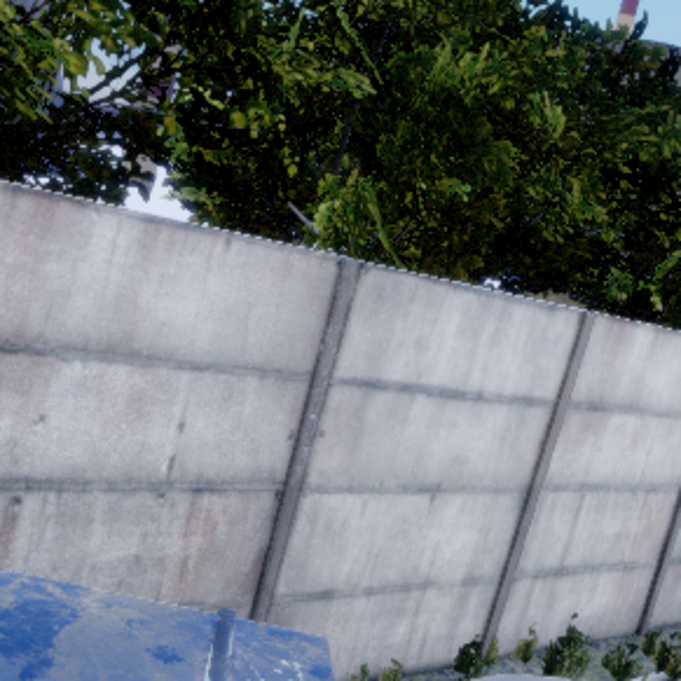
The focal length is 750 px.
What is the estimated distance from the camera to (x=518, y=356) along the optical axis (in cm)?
680

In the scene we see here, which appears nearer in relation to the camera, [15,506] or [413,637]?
[15,506]

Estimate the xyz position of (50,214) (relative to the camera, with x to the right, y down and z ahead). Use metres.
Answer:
(-1.72, -0.77, 4.48)

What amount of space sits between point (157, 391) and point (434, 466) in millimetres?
2663

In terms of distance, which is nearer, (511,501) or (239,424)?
(239,424)

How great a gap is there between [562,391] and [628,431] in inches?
56.2

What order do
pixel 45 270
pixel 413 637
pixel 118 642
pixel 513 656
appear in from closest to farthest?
pixel 118 642 < pixel 45 270 < pixel 413 637 < pixel 513 656

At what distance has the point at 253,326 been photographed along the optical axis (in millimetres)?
5392

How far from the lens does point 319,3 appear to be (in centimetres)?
685

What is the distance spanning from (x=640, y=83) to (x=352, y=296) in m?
11.4

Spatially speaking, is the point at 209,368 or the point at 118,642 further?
the point at 209,368

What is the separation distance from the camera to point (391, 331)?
5.97 m

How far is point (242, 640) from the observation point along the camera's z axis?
185 centimetres

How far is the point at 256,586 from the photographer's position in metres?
6.07

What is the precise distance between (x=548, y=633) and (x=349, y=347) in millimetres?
4586

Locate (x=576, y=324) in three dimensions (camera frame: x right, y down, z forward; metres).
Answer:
(2.27, -0.18, 7.09)

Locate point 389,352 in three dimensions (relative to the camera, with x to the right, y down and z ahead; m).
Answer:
(0.41, 0.07, 6.02)

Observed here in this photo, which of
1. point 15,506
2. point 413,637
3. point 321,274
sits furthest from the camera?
point 413,637

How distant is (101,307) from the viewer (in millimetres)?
4799

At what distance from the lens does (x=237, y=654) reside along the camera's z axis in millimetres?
1769

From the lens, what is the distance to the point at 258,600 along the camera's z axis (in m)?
6.06

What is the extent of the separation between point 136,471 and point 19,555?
2.83 ft

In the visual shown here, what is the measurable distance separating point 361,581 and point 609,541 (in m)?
3.41
